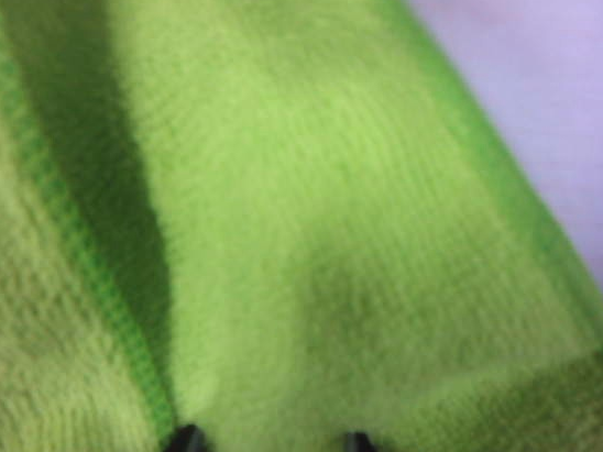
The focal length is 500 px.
**Question:** Quick check: how far is pixel (563,191) from pixel (3,287) in inches? Leave out the unit.
**Answer:** 4.2

**Question:** How far away from the viewer does pixel (40,197) sit in inches? Leave out the unit.
**Answer:** 3.5

**Question:** I'd like to know the distance between pixel (132,125) and pixel (404,429). Answer in inches. Leave out the unit.
**Answer:** 3.1

**Question:** What's the depth of pixel (283,334) in this frame in inches? Leave out the unit.
**Answer:** 3.8

**Question:** depth of pixel (132,125)
Answer in inches. Leave out the unit.
**Answer:** 3.9

**Question:** how far away is pixel (404,429) from the camera in this shot
Answer in inches. Leave out the unit.
**Answer:** 3.8

